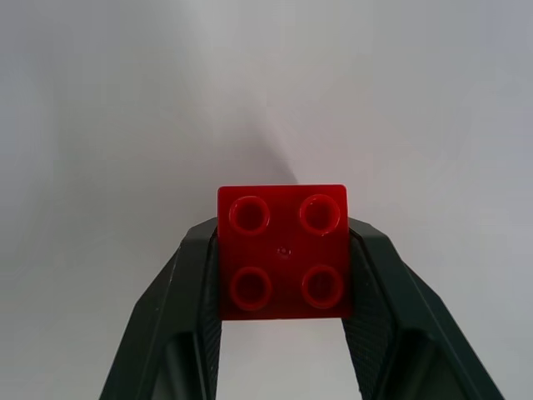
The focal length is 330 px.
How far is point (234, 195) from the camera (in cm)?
8.0
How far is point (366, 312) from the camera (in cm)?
6.7
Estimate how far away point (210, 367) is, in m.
0.063
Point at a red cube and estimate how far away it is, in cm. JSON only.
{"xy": [284, 237], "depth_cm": 7.8}
